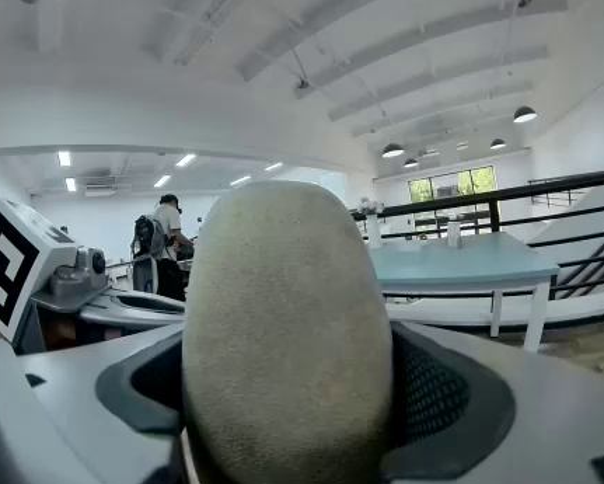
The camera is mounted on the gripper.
### How much farther into the scene does the point at (252, 131) lie than the beige pouch at (287, 355)?
322 centimeters.

### Which of the point at (468, 237) and the point at (302, 118) is at the front, depth-wise?
The point at (468, 237).

### How far apart, point to point, are the point at (252, 131) and the beige pouch at (287, 355)?
385 centimeters.

### The point at (337, 62) is how far from the camera?
295 centimeters.

### The point at (227, 44) and the point at (302, 118): distance?
233 centimeters.

### What distance is the point at (227, 44) from the camera at?
207 centimeters.

### Who's closer to the camera, the point at (311, 118) or the point at (262, 68)?
The point at (262, 68).

